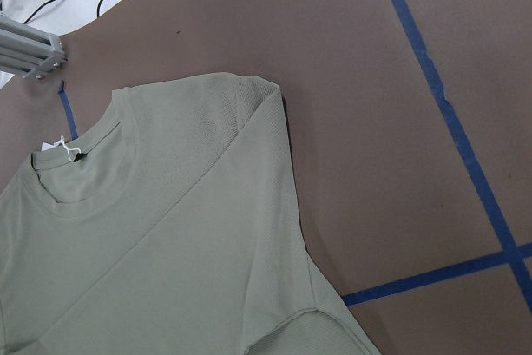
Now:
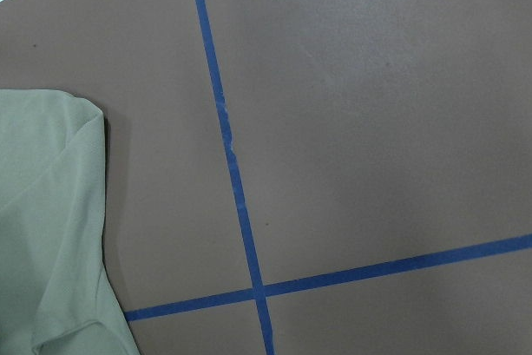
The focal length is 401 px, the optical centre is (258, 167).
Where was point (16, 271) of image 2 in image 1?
[203, 268]
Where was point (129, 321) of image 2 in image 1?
[349, 305]
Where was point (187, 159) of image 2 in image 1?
[388, 120]
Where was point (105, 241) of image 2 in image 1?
[302, 224]
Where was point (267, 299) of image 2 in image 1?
[525, 260]
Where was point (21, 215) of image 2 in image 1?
[198, 210]
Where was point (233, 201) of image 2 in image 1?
[458, 158]
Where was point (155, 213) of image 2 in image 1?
[359, 184]
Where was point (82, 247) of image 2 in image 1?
[279, 233]
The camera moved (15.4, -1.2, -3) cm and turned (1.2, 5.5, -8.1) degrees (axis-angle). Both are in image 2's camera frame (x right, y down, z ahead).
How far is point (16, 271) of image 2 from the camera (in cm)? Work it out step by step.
Same point in image 1: (203, 268)
Lens distortion: small
With the camera's turn undone = (203, 268) rotated by (-1.2, -5.5, 8.1) degrees = (148, 267)
Parallax in x = 148 - 16 = 132 px
Pixels from centre = 148 - 258 = -110 px
Depth = (focal length × move right - pixels from centre × move ahead) / parallax = (401 × 15.4 - (-110) × (-3)) / 132 = (6175.4 - 330) / 132 = 5845.4 / 132 = 44.3 cm
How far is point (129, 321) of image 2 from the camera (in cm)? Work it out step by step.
Same point in image 1: (349, 305)
Lens distortion: small
With the camera's turn undone = (349, 305) rotated by (-1.2, -5.5, 8.1) degrees = (289, 321)
Parallax in x = 289 - 129 = 160 px
Pixels from centre = 289 - 258 = 31 px
Depth = (focal length × move right - pixels from centre × move ahead) / parallax = (401 × 15.4 - 31 × (-3)) / 160 = (6175.4 - (-93)) / 160 = 6268.4 / 160 = 39.2 cm
